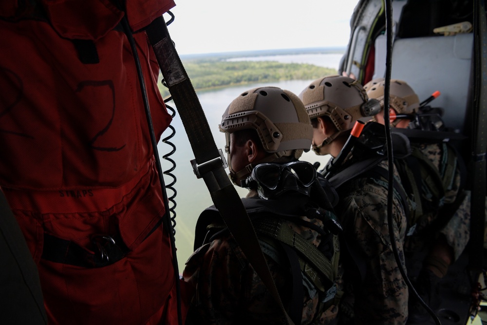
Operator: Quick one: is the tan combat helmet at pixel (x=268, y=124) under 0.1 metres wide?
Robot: no
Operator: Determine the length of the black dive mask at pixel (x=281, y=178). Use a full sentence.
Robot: Tip to tip, the black dive mask at pixel (x=281, y=178) measures about 0.20 metres.
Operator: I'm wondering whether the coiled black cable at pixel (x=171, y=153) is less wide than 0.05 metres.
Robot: yes
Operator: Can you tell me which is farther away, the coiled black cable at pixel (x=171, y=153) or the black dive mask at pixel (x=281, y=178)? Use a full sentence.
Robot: From the camera's viewpoint, the farther of the coiled black cable at pixel (x=171, y=153) and the black dive mask at pixel (x=281, y=178) is the black dive mask.
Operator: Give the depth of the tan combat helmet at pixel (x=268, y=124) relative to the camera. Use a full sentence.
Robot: The tan combat helmet at pixel (x=268, y=124) appears at a camera distance of 1.36 metres.
